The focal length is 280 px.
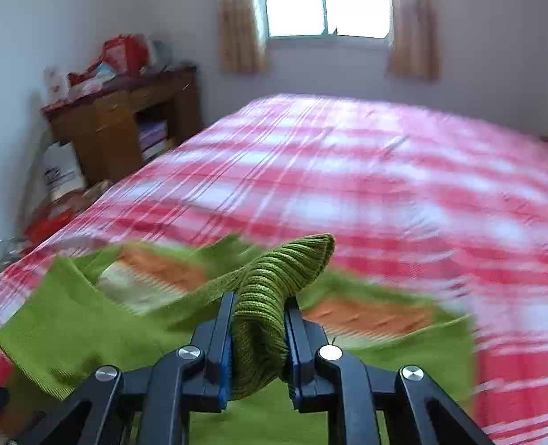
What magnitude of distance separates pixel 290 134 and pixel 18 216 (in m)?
1.747

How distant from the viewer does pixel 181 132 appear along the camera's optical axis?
6.466 feet

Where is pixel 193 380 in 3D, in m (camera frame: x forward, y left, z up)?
(0.067, 0.022, -0.046)

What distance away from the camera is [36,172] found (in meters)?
1.279

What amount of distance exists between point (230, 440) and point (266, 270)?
0.122 meters

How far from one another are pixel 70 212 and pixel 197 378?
5.354 feet

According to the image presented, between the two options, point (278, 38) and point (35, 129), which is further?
point (278, 38)

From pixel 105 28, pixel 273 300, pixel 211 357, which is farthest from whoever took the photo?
pixel 105 28

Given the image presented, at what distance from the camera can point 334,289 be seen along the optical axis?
255 millimetres

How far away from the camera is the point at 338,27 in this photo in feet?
5.259

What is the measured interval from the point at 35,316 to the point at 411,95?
2.150m

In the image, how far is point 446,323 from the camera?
0.659ft

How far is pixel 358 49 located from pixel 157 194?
6.024 ft

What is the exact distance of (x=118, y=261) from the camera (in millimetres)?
272

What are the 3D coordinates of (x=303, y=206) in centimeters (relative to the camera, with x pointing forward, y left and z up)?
(38.5, -4.2, 2.3)

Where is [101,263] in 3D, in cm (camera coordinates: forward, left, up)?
(26.8, 19.7, -4.6)

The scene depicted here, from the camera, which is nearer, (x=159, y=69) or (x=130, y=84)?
(x=130, y=84)

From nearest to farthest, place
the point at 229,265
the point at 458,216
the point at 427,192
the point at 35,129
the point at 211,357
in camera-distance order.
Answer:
the point at 211,357 < the point at 229,265 < the point at 458,216 < the point at 427,192 < the point at 35,129

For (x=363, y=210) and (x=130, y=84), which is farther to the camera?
(x=130, y=84)

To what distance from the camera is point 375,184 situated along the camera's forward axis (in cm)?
42.9

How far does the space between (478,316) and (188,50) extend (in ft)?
8.062

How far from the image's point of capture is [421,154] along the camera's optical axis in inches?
21.17

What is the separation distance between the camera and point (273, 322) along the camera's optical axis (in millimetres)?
89
